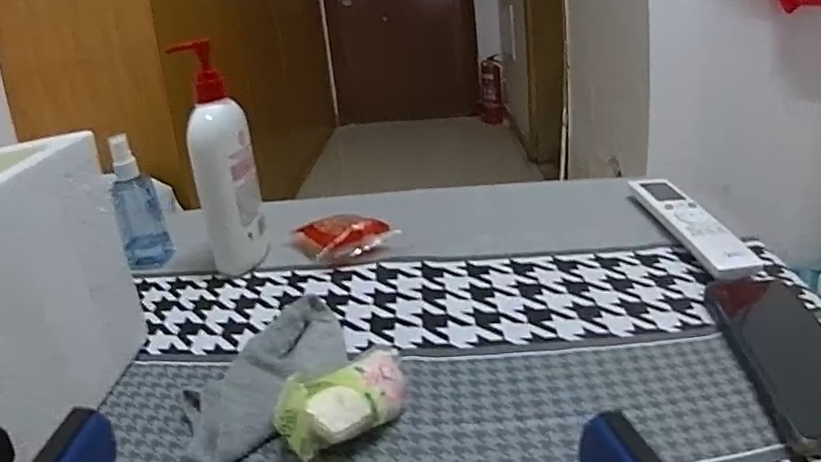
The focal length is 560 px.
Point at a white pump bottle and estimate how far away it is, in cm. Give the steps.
Pixel: (225, 180)
Opposite edges: (200, 40), (242, 273)
Size in pixels = sqrt((242 - 200)^2 + (273 - 40)^2) = 237 px
True size: about 19.9 cm
Depth = focal length * true size / size in pixels = 560 * 19.9 / 237 = 47.0 cm
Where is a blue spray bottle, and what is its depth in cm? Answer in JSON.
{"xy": [138, 212], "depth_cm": 50.3}
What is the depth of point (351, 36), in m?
3.733
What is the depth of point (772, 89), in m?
1.104
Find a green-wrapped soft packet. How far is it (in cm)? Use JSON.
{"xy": [342, 404], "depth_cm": 26.7}
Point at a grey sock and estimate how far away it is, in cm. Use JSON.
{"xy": [259, 385], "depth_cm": 31.5}
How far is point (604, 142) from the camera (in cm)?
162.0
